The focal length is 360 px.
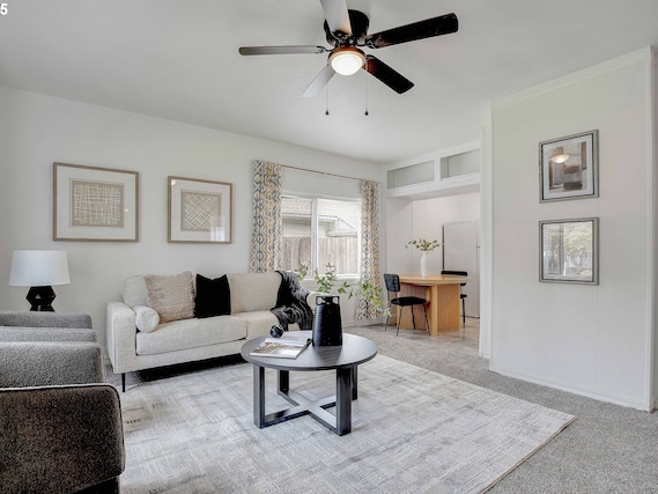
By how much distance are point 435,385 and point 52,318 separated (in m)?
3.01

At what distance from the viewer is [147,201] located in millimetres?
3980

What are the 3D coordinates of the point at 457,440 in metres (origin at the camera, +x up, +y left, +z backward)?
(-1.21, -0.80, -2.26)

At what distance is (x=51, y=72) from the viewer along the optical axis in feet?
9.79

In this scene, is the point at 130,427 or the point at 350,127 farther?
the point at 350,127

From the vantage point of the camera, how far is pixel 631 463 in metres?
2.04

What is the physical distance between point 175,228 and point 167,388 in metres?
1.80

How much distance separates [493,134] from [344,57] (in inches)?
85.2

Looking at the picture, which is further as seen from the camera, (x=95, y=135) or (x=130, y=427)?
(x=95, y=135)

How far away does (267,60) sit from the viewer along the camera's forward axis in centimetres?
283

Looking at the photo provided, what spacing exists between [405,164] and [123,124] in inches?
157

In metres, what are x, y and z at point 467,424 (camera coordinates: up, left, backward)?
(-1.21, -0.95, -2.48)

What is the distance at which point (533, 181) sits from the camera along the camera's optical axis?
11.0ft

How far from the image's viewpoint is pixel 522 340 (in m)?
3.44

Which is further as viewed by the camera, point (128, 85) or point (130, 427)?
point (128, 85)

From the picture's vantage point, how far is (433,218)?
6974 mm

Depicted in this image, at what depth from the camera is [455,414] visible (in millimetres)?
2618

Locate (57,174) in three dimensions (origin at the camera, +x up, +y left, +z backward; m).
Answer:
(0.71, 2.65, -3.47)

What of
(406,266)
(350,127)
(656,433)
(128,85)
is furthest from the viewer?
(406,266)

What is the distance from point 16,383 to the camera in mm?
1560

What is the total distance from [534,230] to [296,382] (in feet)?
8.52

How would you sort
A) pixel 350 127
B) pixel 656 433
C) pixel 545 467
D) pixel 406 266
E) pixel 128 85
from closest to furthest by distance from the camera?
pixel 545 467 → pixel 656 433 → pixel 128 85 → pixel 350 127 → pixel 406 266

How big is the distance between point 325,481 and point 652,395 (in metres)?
2.60
